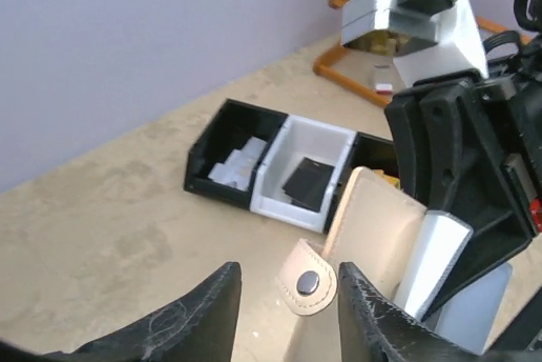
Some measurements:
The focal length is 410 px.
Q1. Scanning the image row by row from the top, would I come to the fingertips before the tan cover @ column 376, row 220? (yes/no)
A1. No.

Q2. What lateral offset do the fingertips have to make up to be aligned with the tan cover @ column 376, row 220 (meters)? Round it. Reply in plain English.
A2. Lining my fingers up with the tan cover @ column 376, row 220 takes a sideways move of 0.04 m right.

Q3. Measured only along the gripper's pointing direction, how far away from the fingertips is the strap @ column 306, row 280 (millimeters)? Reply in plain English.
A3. Counting only the direction the gripper points, the strap @ column 306, row 280 is ahead of the jaw tips by 10 mm.

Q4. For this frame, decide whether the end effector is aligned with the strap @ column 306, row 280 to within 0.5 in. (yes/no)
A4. No.

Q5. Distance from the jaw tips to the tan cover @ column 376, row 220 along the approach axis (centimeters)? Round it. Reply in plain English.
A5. Looking down the gripper's axis, the fingertips are behind the tan cover @ column 376, row 220 by 4 cm.

